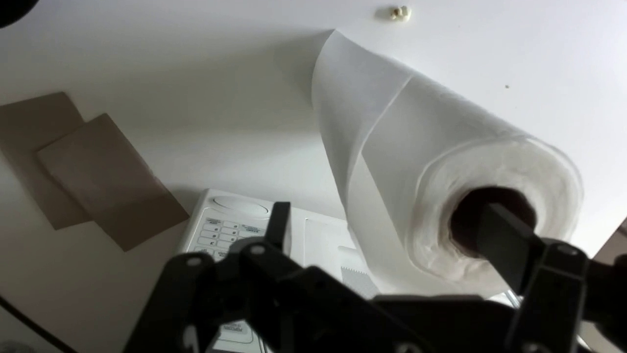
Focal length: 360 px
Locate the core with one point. (465, 216)
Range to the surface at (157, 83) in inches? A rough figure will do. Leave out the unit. 16
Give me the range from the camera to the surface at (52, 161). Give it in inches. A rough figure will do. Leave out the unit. 17
